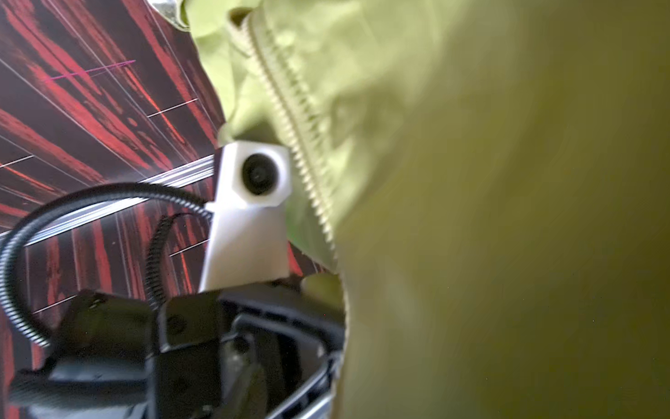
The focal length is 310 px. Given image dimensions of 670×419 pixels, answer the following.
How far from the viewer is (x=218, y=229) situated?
0.529 ft

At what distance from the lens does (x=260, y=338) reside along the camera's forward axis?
0.430 feet

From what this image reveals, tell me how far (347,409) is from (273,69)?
0.293 feet

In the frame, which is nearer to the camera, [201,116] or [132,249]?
[201,116]

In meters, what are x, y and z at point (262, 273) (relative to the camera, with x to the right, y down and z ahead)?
(-0.040, 0.033, 0.170)

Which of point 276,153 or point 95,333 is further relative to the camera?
point 95,333

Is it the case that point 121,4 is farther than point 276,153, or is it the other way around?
point 121,4

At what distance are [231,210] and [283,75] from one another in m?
0.087

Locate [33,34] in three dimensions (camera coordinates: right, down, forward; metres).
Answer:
(-0.443, -0.242, 0.452)

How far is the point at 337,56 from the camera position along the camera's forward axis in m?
0.087

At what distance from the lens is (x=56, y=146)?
0.628 m

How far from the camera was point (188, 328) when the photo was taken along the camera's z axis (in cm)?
13.2

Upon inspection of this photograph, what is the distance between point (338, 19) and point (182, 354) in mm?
135

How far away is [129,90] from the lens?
0.591 metres

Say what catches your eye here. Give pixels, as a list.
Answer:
- fabric (556, 266)

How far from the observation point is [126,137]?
686 millimetres

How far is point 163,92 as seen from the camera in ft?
2.061

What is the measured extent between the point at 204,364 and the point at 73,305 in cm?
12.8
